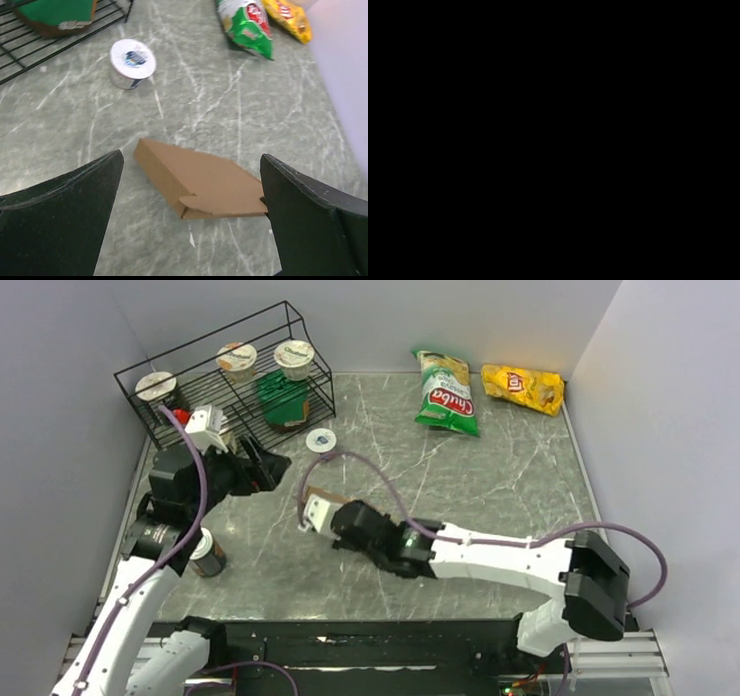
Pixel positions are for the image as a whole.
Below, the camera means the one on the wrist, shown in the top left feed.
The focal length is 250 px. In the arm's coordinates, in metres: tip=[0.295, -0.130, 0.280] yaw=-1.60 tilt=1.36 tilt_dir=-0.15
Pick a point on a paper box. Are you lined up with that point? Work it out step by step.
Paper box: pixel (202, 178)
Going straight down, the gripper lands at: (106, 206)
Error right in the image ≈ 0.095 m
Error up in the image ≈ 0.031 m
Image right, in the arm's axes = (cos(yaw), sin(yaw)) = (cos(-1.60), sin(-1.60)) = (-0.029, -1.000)
Image up, in the arm's axes = (-sin(yaw), cos(yaw)) = (1.000, -0.029)
Move = error right * image right + error up * image up = 0.095 * (-0.029, -1.000) + 0.031 * (1.000, -0.029) = (0.028, -0.096) m
Target = tip + move = (0.295, -0.130) + (0.028, -0.096) = (0.323, -0.226) m
Length of the move = sqrt(0.028^2 + (-0.096)^2) = 0.100 m
Lined up (within 0.02 m)? 0.100 >= 0.02, so no
